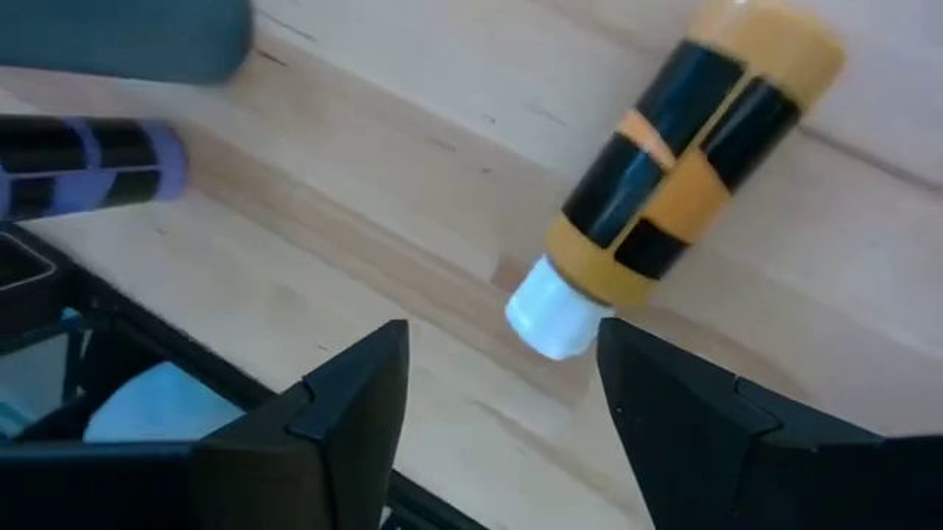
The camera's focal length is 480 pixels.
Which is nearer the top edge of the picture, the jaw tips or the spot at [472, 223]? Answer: the spot at [472, 223]
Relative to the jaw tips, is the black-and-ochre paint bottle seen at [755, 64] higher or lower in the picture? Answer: higher
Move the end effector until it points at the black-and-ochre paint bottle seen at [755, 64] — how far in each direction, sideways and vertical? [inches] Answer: right: 2.0 in; up: 2.3 in
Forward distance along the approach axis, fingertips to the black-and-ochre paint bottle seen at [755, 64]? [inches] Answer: 0.5 in
